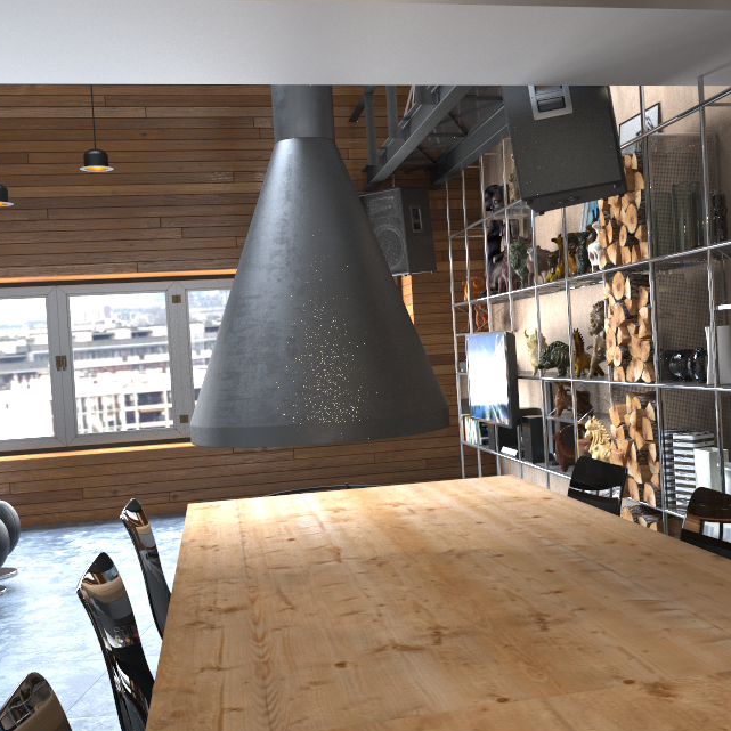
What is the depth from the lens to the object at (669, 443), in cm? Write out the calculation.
Edge pixels: (649, 451), (714, 433)
Physical span parallel to the image plane ~ 31.3 cm
Span in pixels = sqrt((714 - 649)**2 + (451 - 433)**2) = 67 px
Focal length ~ 1010 px
Distance from the camera = focal length * physical span / span in pixels = 1010 * 31.3 / 67 = 471.8 cm
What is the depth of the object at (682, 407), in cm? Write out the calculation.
Edge pixels: (658, 408), (713, 407)
Physical span parallel to the image plane ~ 25.7 cm
Span in pixels = sqrt((713 - 658)**2 + (408 - 407)**2) = 55 px
Distance from the camera = focal length * physical span / span in pixels = 1010 * 25.7 / 55 = 471.9 cm
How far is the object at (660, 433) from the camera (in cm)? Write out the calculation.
Edge pixels: (636, 412), (691, 431)
Physical span parallel to the image plane ~ 27.5 cm
Span in pixels = sqrt((691 - 636)**2 + (431 - 412)**2) = 58 px
Distance from the camera = focal length * physical span / span in pixels = 1010 * 27.5 / 58 = 478.9 cm
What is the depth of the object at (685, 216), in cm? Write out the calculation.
Edge pixels: (686, 182), (689, 249)
Physical span parallel to the image plane ~ 30.1 cm
Span in pixels = sqrt((689 - 686)**2 + (249 - 182)**2) = 67 px
Distance from the camera = focal length * physical span / span in pixels = 1010 * 30.1 / 67 = 453.7 cm
